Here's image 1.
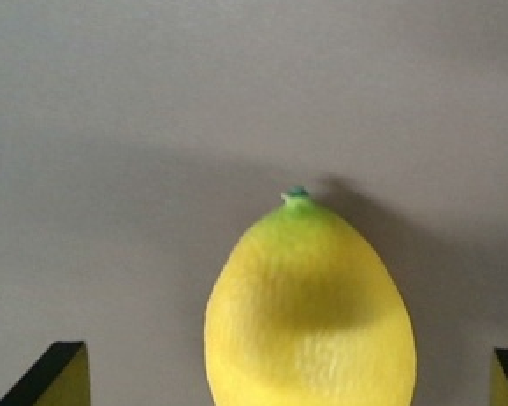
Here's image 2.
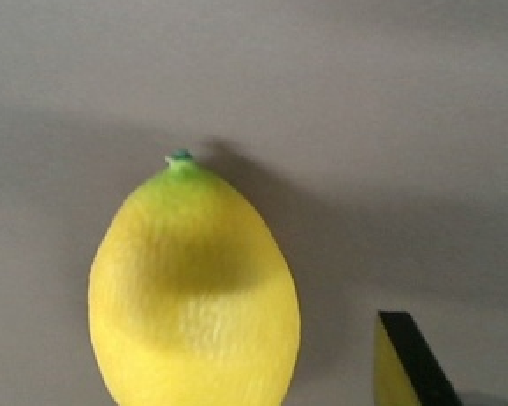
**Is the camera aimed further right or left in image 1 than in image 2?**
left

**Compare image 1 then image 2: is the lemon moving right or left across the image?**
left

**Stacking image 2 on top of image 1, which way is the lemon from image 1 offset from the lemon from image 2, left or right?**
right

